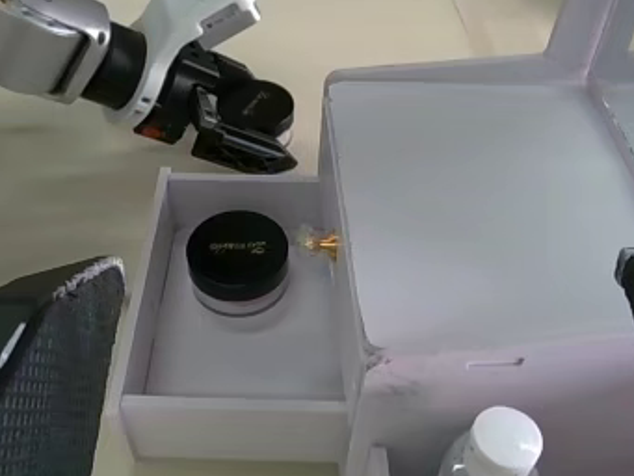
From the camera's view, does putting your hand on the left side of the compact and pushing move the compact toward the white cap @ <504, 445>?
yes
Does the white cap @ <504, 445> fail to be farther from the camera than the compact?
yes
If the robot visits the compact first and then the white cap @ <504, 445>, which way does it travel between them, right or left?
right
Suppose a haze effect is added that grows stronger toward the bottom of the picture; which of the white cap @ <504, 445> or the compact looks hazier?
the white cap
Would the compact fit inside a box that only just holds the white cap @ <504, 445>?
no
If you resized a life-size image of the white cap @ <504, 445> to match the actual dimensions of the compact, would you be shrinking it?
no
